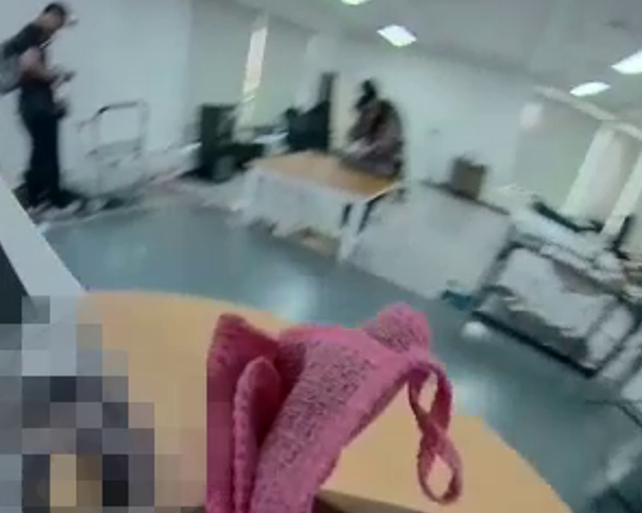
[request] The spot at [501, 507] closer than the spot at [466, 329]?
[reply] yes
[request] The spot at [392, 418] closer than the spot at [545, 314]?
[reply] yes
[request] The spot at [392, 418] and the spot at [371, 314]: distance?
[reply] About 191 cm apart.
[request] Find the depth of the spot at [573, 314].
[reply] It's about 208 cm away.
